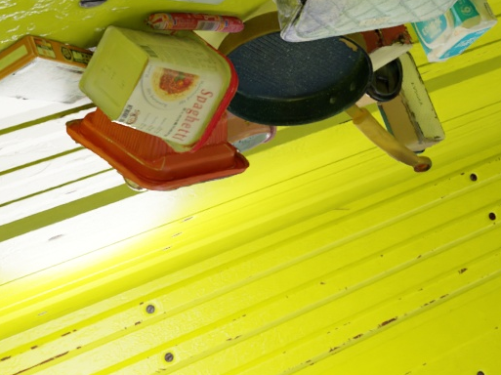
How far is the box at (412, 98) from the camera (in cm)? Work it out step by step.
Edges: (390, 63), (427, 148)
Real size ≈ 15.1 cm
Apparent size = √((427 − 390)² + (148 − 63)²) = 93 px
Focal length ≈ 900 px
Distance from the camera = focal length × real size / apparent size = 900 × 15.1 / 93 = 146.1 cm
